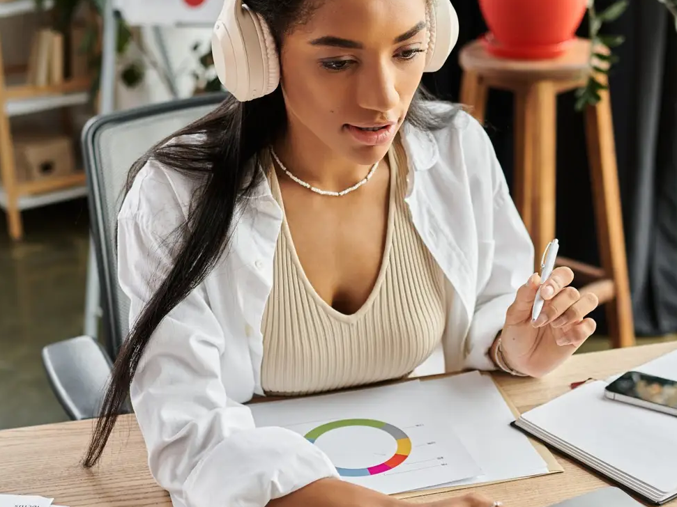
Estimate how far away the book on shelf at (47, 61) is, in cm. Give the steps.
Edge pixels: (46, 27), (44, 87)
Actual size ≈ 20.1 cm
Apparent size = sqrt((46 - 44)^2 + (87 - 27)^2) = 60 px
Focal length ≈ 1220 px
Depth = focal length * actual size / apparent size = 1220 * 20.1 / 60 = 408.7 cm
